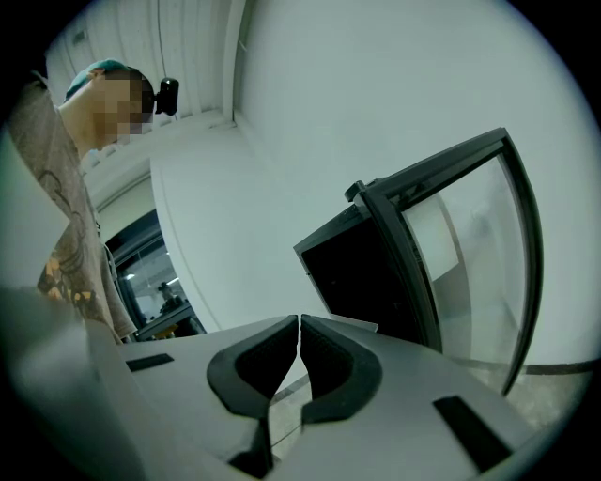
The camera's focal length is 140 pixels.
From where the picture was taken, point x=264, y=113 is about 947mm away.
Point x=254, y=193 sits 1147mm from the camera.
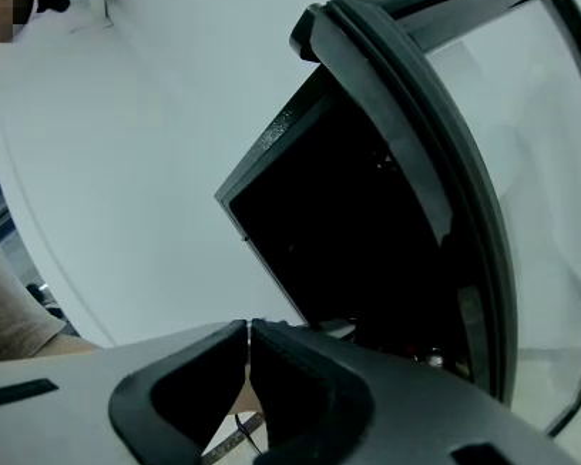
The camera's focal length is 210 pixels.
From where the picture was taken, point x=126, y=310 is about 746mm away.
Point x=181, y=103 sits 895mm from the camera.
